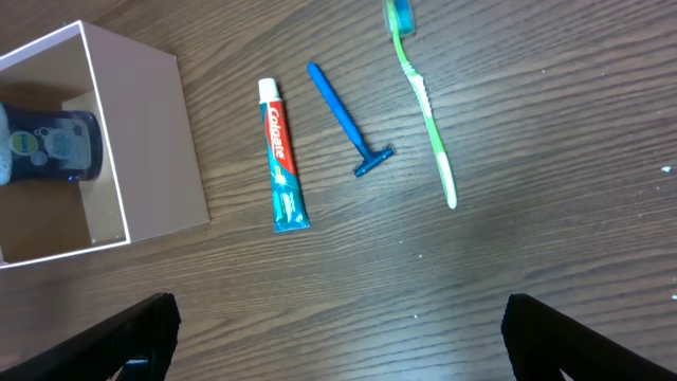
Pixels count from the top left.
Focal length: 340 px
Question: If this photo were flipped vertically, would the toothpaste tube at (288, 200) appear on the left or right side of the gripper?
a: right
b: left
Answer: b

Question: Were the photo printed and hung upside down on a wall, which of the blue handle at (318, 78) or the toothpaste tube at (288, 200) would be seen nearer the ceiling?
a: the toothpaste tube
b: the blue handle
Answer: a

